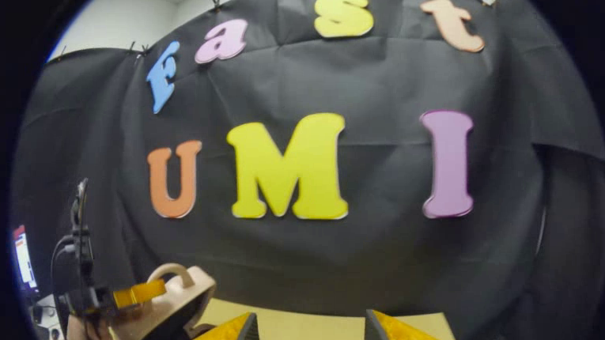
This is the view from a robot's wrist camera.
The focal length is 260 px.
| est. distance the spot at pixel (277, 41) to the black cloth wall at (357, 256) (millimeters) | 855 |
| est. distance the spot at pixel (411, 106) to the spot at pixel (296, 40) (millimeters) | 445 |
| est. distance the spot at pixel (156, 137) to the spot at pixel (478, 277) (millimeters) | 1343 |
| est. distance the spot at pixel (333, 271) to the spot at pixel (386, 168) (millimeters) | 397 |
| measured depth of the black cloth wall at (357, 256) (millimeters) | 734 |
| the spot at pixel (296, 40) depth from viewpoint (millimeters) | 793 |
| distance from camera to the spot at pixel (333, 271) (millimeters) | 758 |
